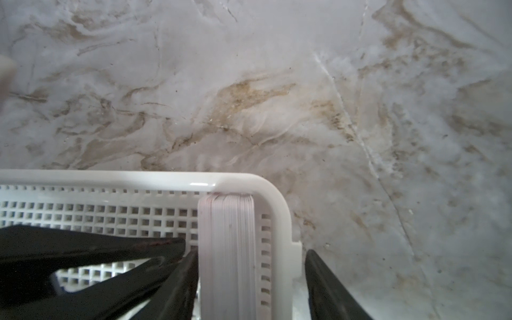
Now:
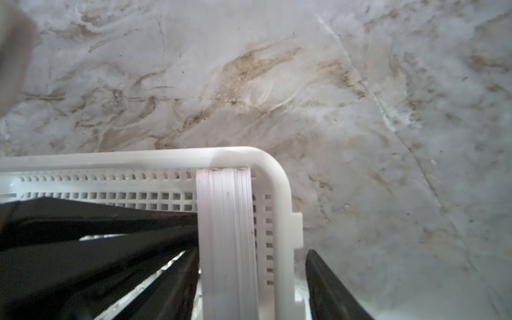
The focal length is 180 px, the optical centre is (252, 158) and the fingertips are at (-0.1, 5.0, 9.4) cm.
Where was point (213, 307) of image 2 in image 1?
out of view
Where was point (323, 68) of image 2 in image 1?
[316, 107]
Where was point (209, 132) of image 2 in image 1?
[199, 156]
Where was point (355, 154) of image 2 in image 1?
[339, 195]
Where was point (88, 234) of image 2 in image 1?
[63, 268]
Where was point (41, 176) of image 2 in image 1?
[21, 185]
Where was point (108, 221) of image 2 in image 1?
[85, 255]
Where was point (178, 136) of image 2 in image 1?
[166, 156]
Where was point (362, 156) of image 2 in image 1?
[345, 198]
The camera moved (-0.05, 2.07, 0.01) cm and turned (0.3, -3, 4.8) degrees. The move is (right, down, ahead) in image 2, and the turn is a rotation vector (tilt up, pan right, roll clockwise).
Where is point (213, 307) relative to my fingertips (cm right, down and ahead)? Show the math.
Match in image 1: out of view, so can't triangulate
Estimated depth: about 6.9 cm
Right of the camera: about -1.5 cm
Down from the camera: about 5.3 cm
Offset = (right, down, depth) - fingertips = (-1.5, 5.3, 6.9) - (-0.1, 5.0, 9.4) = (-1.4, 0.3, -2.5) cm
Would the fingertips close on that exact spot? yes
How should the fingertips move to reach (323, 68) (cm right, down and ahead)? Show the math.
Match in image 1: (316, 107)
Lens distortion: small
Corrected for the turn = (316, 107) rotated by (-0.3, 3, -4.8) degrees = (322, 101)
Parallax in y = 101 - 68 = 33 px
Pixels from centre = 101 - 158 = -57 px
Depth = (focal length * move down - pixels from centre * move ahead) / parallax = (180 * 2.07 - (-57) * 0.01) / 33 = (372.6 - (-0.57)) / 33 = 373.17 / 33 = 11.3 cm
Right of the camera: about 4.5 cm
Down from the camera: about -5.3 cm
Offset = (right, down, depth) - fingertips = (4.5, -5.3, 11.3) - (-0.1, 5.0, 9.4) = (4.6, -10.3, 1.9) cm
Would the fingertips close on that exact spot? no
